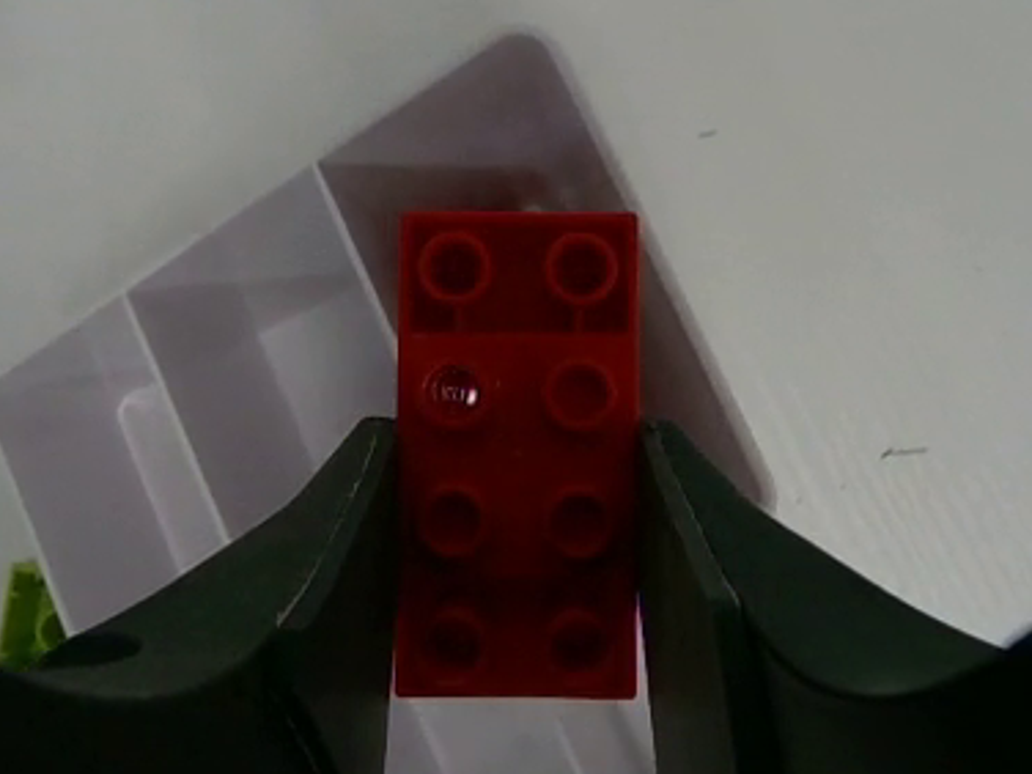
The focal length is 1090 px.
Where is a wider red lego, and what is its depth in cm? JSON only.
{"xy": [514, 303], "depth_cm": 14.0}
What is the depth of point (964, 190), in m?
0.312
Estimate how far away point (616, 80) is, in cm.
31.8
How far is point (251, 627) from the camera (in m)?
0.080
